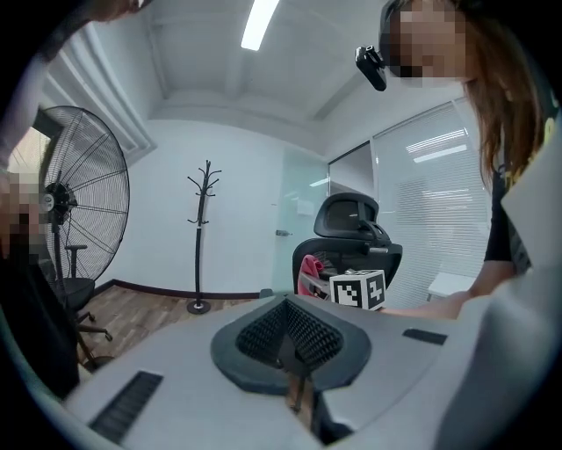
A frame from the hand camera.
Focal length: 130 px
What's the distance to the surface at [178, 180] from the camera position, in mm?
About 1410 mm
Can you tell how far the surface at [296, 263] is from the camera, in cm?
About 39.5 cm
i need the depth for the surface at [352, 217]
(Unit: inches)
About 18.9 in
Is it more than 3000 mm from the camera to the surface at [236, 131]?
Nope
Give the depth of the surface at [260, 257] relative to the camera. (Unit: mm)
About 1787 mm
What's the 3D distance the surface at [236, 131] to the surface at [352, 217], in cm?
About 209.9 cm
